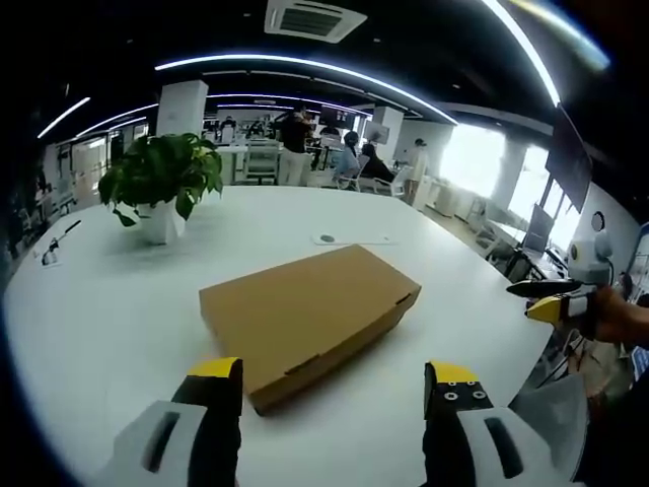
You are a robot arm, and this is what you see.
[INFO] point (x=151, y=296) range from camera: 295 mm.
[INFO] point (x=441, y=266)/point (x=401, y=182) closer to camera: Point (x=441, y=266).
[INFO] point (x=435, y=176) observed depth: 4315 mm.
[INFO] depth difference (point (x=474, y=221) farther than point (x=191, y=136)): 3366 mm.
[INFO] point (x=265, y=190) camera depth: 916 mm.
